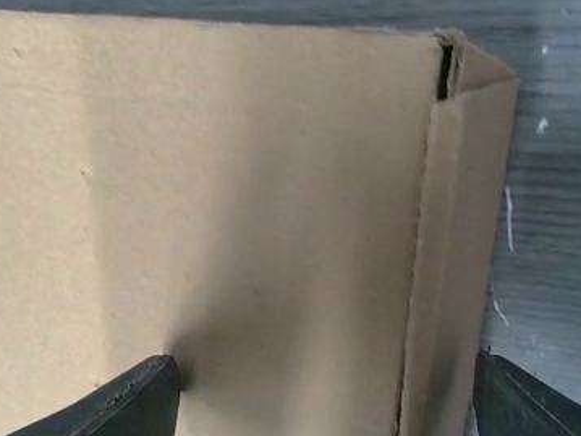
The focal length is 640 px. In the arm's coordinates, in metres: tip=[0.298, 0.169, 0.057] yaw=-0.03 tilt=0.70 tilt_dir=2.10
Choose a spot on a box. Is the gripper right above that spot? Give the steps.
Box: at (63, 198)
Spot straight below the gripper: (320, 364)
Offset right in the picture ≈ -0.055 m
Offset up in the picture ≈ 0.038 m
Picture right, in the arm's axes = (cos(yaw), sin(yaw)) = (cos(-0.03), sin(-0.03)) = (1.000, -0.030)
Picture up, in the arm's axes = (-sin(yaw), cos(yaw)) = (0.030, 1.000)
Move = offset right × picture right + offset up × picture up = -0.055 × (1.000, -0.030) + 0.038 × (0.030, 1.000) = (-0.054, 0.040) m
Goal = tip + move = (0.298, 0.169) + (-0.054, 0.040) = (0.244, 0.209) m
Length of the move = √((-0.054)² + 0.040²) = 0.067 m
Lined up (within 0.02 m)? 0.067 ≥ 0.02, so no
